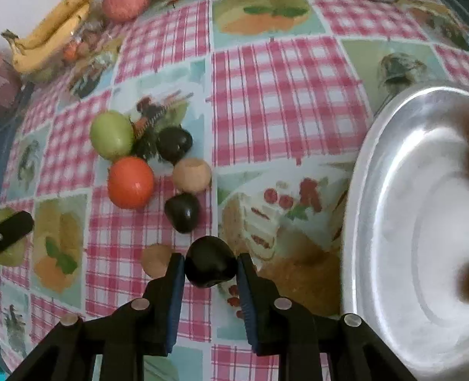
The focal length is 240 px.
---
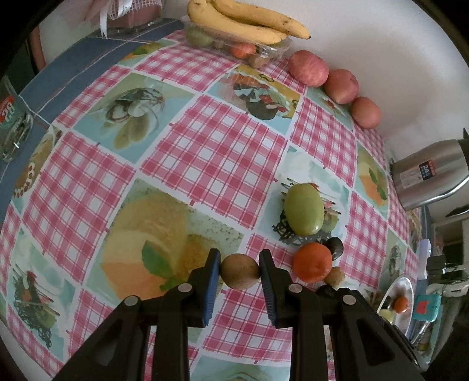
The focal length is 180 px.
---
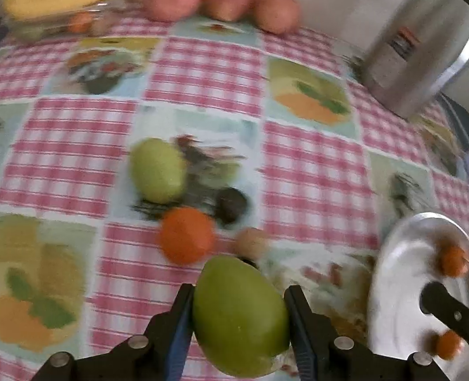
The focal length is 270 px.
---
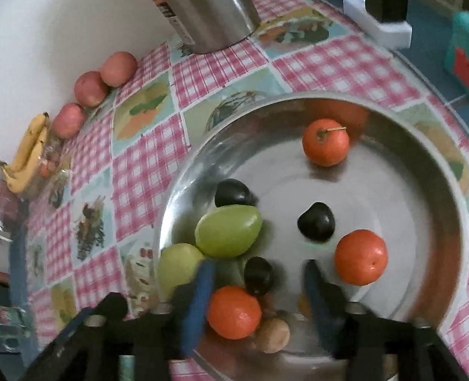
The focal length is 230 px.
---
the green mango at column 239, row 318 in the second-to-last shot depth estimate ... 8.3 centimeters
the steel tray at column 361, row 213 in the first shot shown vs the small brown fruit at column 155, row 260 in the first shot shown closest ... The steel tray
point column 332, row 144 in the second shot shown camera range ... 23.2 centimeters
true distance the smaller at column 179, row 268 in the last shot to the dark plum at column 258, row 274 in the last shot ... 5.2 centimeters
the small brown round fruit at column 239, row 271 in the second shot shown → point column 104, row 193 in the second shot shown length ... 13.6 centimeters
